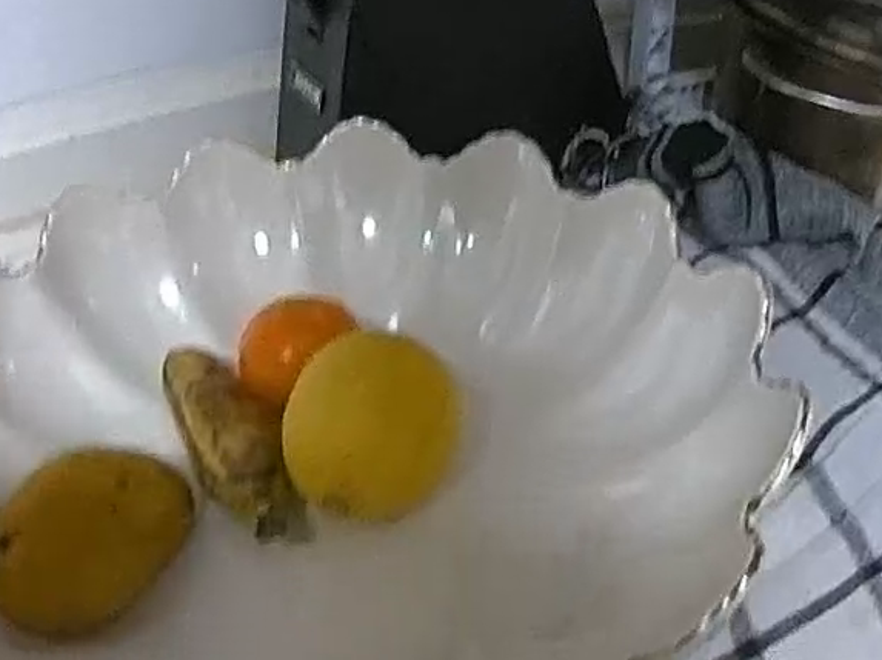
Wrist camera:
When the lemon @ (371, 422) is spotted after the banana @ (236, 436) during a straight side-to-side glance across the photo, toward which side, right or left, is the glance moving?
right
After mirroring the image horizontally, which of the two has the smaller x coordinate, the banana or the lemon?
the lemon
